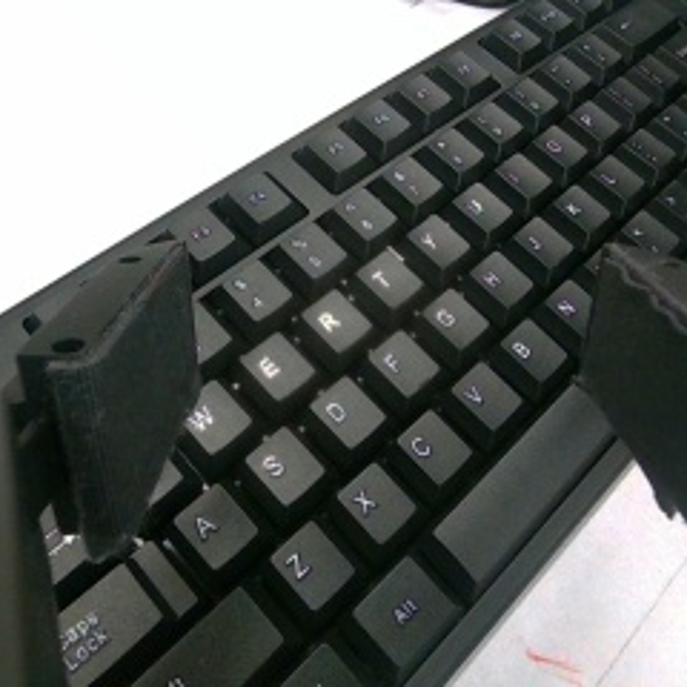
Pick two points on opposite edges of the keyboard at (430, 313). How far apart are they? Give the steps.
Physical size ≈ 13.0 cm
Endpoints: (315, 125), (568, 537)
Size in pixels = sqrt((568 - 315)^2 + (537 - 125)^2) = 483 px
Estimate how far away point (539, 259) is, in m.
0.168
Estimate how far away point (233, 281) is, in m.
0.154
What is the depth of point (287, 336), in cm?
15.2
